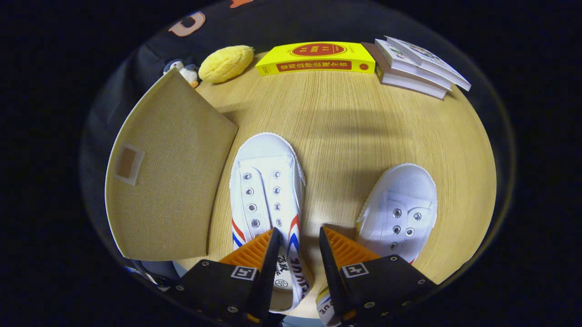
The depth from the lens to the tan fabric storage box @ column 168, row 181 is 0.123 meters.
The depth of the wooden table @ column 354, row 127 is 0.190 meters.
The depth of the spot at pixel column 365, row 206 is 0.127 meters.
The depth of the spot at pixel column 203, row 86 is 0.401 meters.
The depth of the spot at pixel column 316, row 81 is 0.244 meters.
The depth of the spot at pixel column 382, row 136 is 0.174 meters.
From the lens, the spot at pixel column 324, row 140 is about 0.194 meters away.
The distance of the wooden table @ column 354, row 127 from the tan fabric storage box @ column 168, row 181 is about 0.250 meters.
